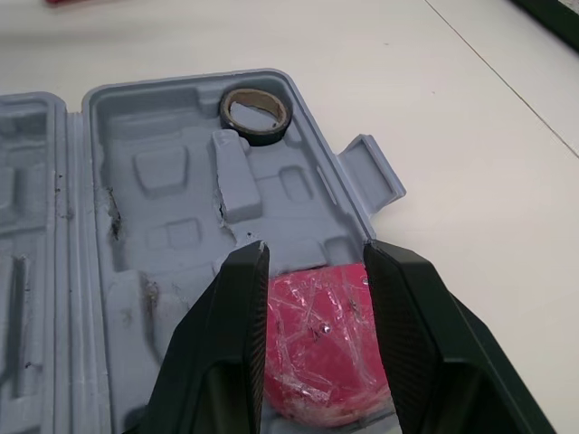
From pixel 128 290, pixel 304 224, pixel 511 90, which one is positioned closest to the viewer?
pixel 128 290

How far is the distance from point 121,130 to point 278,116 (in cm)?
9.0

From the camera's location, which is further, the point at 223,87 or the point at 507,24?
the point at 507,24

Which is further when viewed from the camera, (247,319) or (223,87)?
(223,87)

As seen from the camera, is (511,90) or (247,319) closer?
(247,319)

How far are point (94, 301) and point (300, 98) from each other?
0.500 ft

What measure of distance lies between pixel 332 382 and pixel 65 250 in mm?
118

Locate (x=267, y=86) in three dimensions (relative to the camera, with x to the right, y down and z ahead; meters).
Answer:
(-0.015, -0.083, 0.221)

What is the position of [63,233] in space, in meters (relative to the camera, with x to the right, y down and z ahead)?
(-0.095, 0.007, 0.148)

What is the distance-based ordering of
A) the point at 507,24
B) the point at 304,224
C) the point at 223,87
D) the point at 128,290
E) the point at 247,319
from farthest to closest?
the point at 507,24 > the point at 223,87 > the point at 304,224 > the point at 128,290 > the point at 247,319

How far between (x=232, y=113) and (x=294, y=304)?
0.124 m

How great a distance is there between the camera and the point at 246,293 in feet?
0.233

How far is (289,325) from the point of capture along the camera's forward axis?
0.436ft

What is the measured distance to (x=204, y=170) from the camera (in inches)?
7.42

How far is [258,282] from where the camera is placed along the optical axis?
7.8 cm

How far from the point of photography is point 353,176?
0.182 meters

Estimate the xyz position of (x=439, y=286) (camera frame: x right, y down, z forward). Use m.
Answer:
(0.030, 0.014, 0.070)

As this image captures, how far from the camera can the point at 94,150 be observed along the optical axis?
6.88 inches

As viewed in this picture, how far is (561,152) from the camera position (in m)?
0.247

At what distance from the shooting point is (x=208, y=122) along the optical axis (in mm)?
208

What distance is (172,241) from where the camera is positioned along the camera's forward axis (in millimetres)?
163

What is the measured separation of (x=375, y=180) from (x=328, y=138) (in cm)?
6.2

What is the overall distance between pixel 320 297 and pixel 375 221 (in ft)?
0.216
